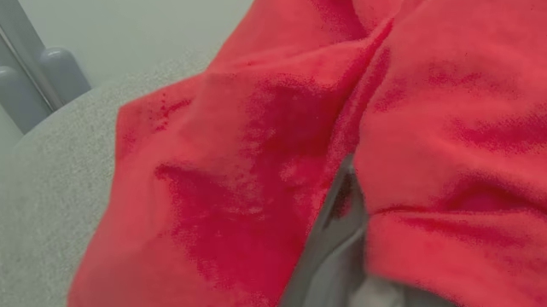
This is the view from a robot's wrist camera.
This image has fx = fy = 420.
the spot at (87, 153) compared to the spot at (170, 31), nearer ... the spot at (87, 153)
nearest pick (the spot at (60, 151), the spot at (38, 303)) ... the spot at (38, 303)
range delta the spot at (171, 68) minus the spot at (59, 170) ... 0.045 m
distance from camera to the spot at (319, 27) ... 0.130 m
the spot at (170, 31) distance from the spot at (171, 68) ... 0.404 m
